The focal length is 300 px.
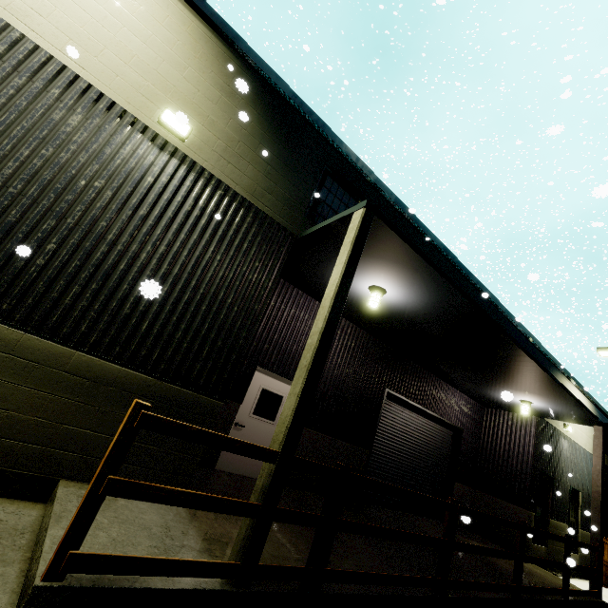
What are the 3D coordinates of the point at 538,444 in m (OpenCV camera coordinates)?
(9.15, 5.47, 11.88)

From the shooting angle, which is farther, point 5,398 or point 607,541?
point 607,541

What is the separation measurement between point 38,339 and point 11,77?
3433 millimetres

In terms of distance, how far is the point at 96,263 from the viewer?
14.1 feet

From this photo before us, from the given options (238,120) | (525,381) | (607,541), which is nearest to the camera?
(238,120)

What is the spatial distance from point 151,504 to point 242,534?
166 centimetres

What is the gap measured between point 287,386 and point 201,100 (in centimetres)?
664

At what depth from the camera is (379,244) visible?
5359 mm

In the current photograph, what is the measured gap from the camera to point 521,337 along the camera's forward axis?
38.9 ft

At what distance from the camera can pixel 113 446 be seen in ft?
8.52

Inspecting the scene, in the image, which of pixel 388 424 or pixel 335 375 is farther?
pixel 388 424

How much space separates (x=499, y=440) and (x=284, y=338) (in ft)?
35.5

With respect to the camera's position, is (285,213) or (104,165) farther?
(285,213)

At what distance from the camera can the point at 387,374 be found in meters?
10.3

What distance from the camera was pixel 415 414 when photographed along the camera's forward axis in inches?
450

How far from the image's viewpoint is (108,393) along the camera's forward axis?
4.25m

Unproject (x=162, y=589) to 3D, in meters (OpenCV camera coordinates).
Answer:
(-1.25, 2.52, 2.69)

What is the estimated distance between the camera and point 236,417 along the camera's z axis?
290 inches

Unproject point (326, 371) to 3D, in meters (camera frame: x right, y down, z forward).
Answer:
(0.65, 1.99, 8.90)

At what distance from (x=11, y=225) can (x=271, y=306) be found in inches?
204

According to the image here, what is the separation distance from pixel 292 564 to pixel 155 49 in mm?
8007

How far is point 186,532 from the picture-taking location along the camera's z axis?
12.4 feet

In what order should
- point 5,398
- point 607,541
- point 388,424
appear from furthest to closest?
point 607,541, point 388,424, point 5,398
